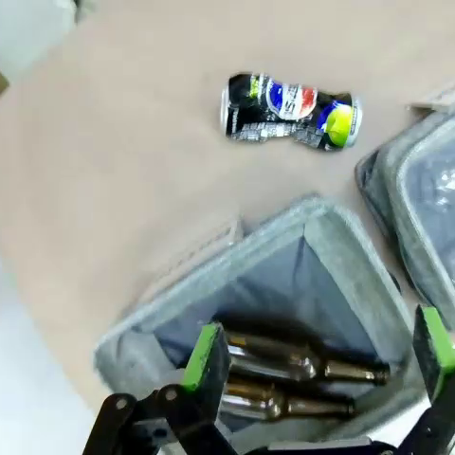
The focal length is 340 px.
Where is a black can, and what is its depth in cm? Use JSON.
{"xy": [290, 111], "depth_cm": 30.4}
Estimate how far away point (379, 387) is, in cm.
34.4
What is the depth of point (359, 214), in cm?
35.3
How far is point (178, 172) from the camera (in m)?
0.362
